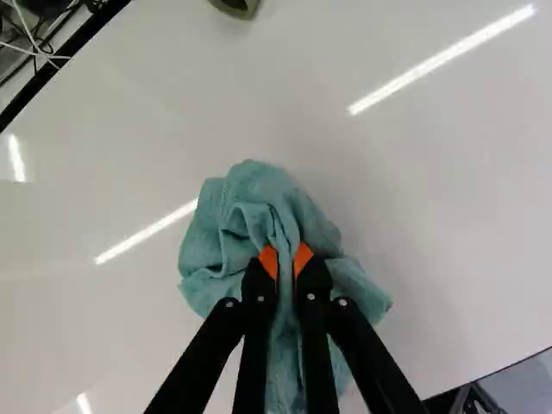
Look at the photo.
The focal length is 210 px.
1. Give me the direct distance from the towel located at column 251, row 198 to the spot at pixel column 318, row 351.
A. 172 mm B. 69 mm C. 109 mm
C.
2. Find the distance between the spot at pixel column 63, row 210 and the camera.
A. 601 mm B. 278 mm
B.
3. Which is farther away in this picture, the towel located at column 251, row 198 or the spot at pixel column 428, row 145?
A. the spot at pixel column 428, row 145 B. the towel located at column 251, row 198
A.
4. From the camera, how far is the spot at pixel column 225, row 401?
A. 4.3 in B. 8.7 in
B.
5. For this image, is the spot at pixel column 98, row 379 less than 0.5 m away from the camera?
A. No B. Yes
B.
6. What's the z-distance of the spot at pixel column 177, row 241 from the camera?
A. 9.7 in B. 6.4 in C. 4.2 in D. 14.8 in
A.
